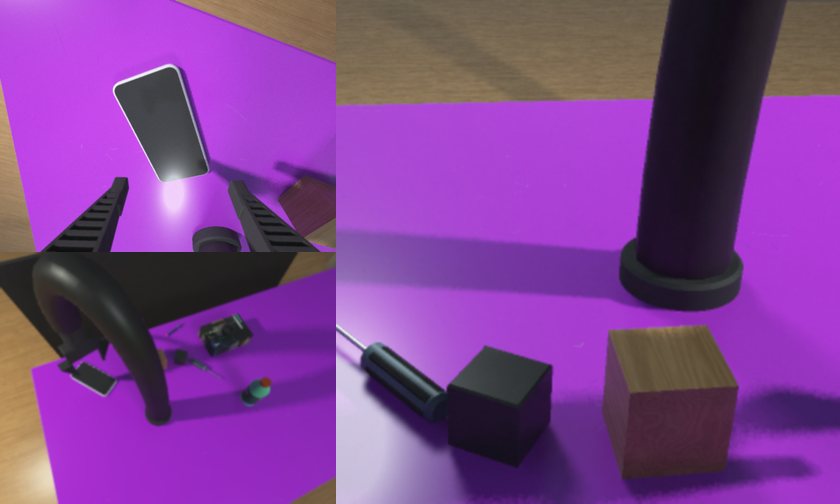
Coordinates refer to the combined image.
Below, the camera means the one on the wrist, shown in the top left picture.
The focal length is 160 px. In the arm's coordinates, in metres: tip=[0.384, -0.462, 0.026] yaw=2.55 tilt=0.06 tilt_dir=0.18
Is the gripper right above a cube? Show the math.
Cube: pixel (312, 210)
Going straight down, the gripper lands at: (178, 136)
Offset right in the image ≈ 0.172 m
Offset up in the image ≈ -0.081 m
Image right, in the arm's axes = (cos(yaw), sin(yaw)) = (cos(2.55), sin(2.55)) = (-0.830, 0.558)
Image up, in the arm's axes = (-sin(yaw), cos(yaw)) = (-0.558, -0.830)
Move = offset right × image right + offset up × image up = 0.172 × (-0.830, 0.558) + (-0.081) × (-0.558, -0.830) = (-0.098, 0.163) m
New position = tip + move = (0.384, -0.462) + (-0.098, 0.163) = (0.286, -0.299) m
Distance to move = √((-0.098)² + 0.163²) = 0.190 m
Lined up (within 0.02 m)? 0.190 ≥ 0.02, so no
